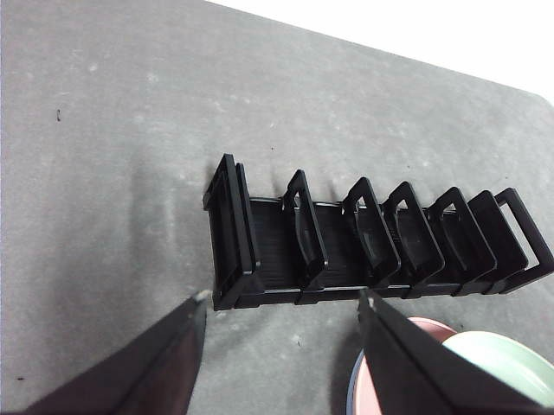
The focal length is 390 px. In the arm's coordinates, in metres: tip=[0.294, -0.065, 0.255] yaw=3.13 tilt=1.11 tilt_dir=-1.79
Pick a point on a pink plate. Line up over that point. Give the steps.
Pink plate: pixel (364, 397)
Where the gripper would land: below the picture
Error right in the picture ≈ 0.167 m
Error up in the picture ≈ 0.046 m
Picture right, in the arm's axes = (cos(yaw), sin(yaw)) = (cos(3.13), sin(3.13)) = (-1.000, 0.012)
Picture up, in the arm's axes = (-sin(yaw), cos(yaw)) = (-0.012, -1.000)
Move = error right * picture right + error up * picture up = 0.167 * (-1.000, 0.012) + 0.046 * (-0.012, -1.000) = (-0.168, -0.044) m
Goal = tip + move = (0.294, -0.065) + (-0.168, -0.044) = (0.126, -0.109) m
Length of the move = sqrt((-0.168)^2 + (-0.044)^2) = 0.174 m
Lined up already (within 0.02 m)? 0.174 >= 0.02, so no
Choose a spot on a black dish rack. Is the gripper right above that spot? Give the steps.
Black dish rack: pixel (291, 248)
Where the gripper would land: below the picture
Error right in the picture ≈ 0.093 m
Error up in the picture ≈ 0.184 m
Picture right, in the arm's axes = (cos(yaw), sin(yaw)) = (cos(3.13), sin(3.13)) = (-1.000, 0.012)
Picture up, in the arm's axes = (-sin(yaw), cos(yaw)) = (-0.012, -1.000)
Move = error right * picture right + error up * picture up = 0.093 * (-1.000, 0.012) + 0.184 * (-0.012, -1.000) = (-0.095, -0.183) m
Goal = tip + move = (0.294, -0.065) + (-0.095, -0.183) = (0.199, -0.248) m
Length of the move = sqrt((-0.095)^2 + (-0.183)^2) = 0.206 m
Lined up (within 0.02 m)? 0.206 >= 0.02, so no
